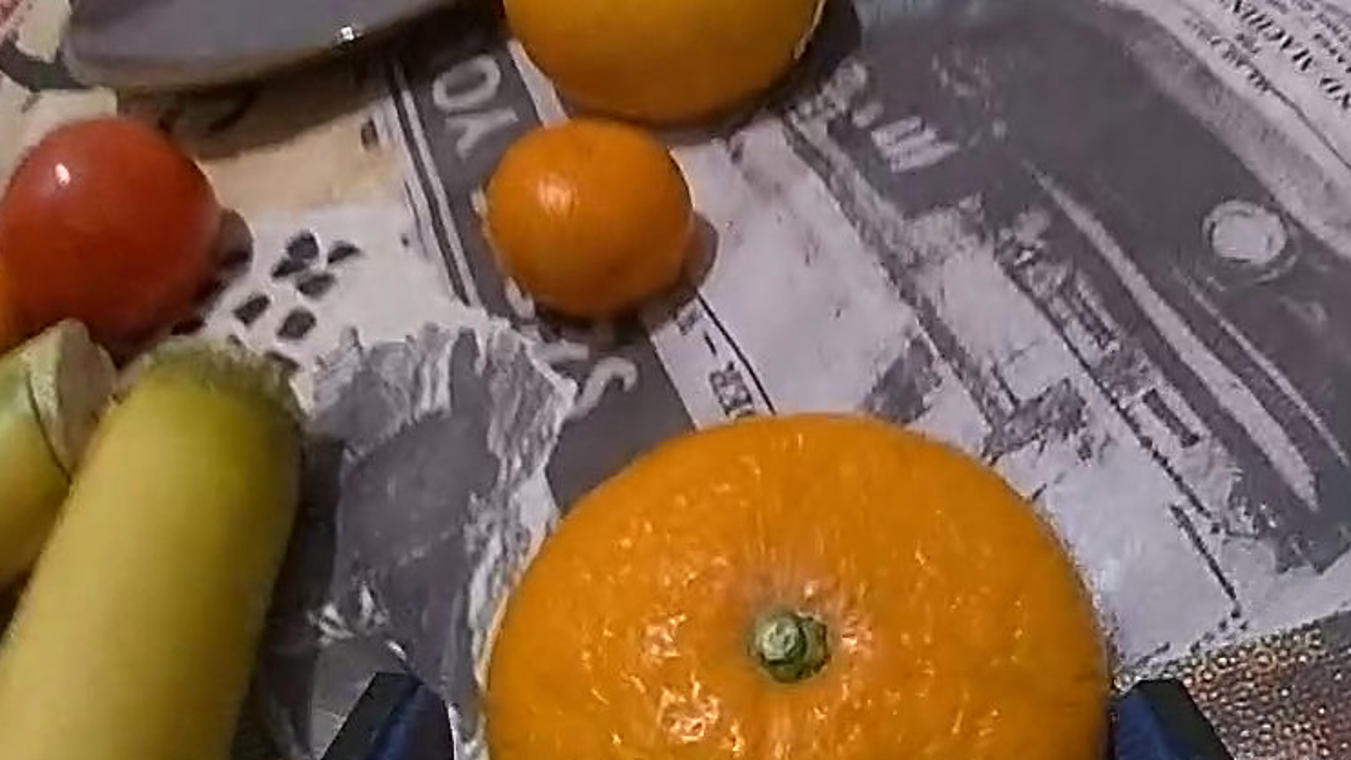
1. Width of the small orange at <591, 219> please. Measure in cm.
Approx. 3.4 cm
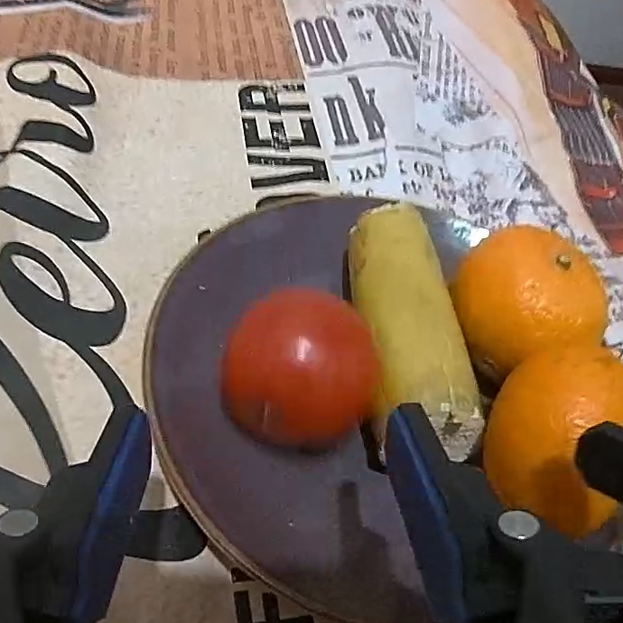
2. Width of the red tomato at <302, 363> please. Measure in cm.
Approx. 4.6 cm
